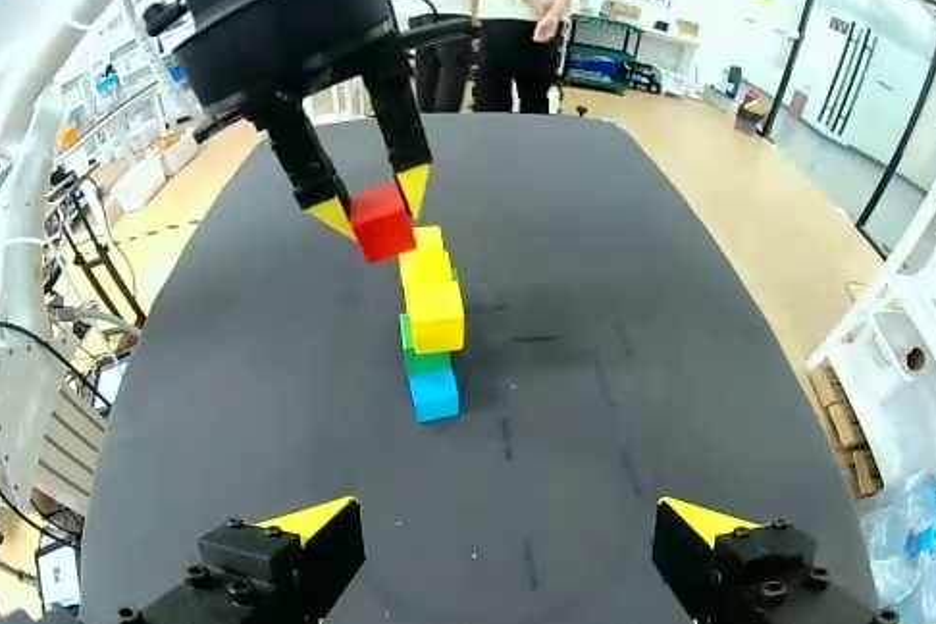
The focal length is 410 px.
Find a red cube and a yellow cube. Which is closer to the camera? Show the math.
Red cube: pixel (384, 232), depth ≈ 20.5 cm
Yellow cube: pixel (436, 307), depth ≈ 22.9 cm
Compare the depths: 20.5 < 22.9
Closer: red cube
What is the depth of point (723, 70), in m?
2.98
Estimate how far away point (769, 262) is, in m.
1.67
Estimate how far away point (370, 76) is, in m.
0.14
